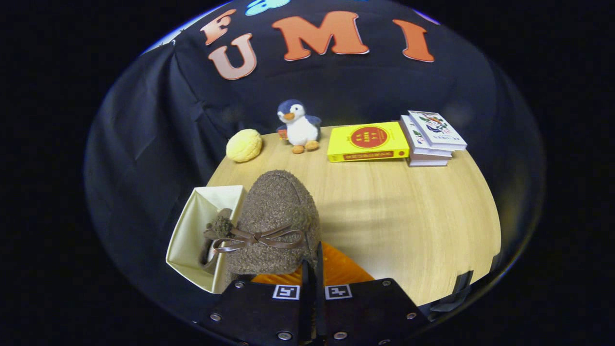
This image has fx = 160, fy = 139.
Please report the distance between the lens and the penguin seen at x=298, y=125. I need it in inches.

21.9 in

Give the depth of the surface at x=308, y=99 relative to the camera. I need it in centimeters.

68.5 cm

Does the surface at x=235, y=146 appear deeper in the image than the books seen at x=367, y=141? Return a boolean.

True

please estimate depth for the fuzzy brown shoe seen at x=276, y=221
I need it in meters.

0.129 m

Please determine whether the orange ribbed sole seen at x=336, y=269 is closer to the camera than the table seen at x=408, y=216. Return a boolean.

True

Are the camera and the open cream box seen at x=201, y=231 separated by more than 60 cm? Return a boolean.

False

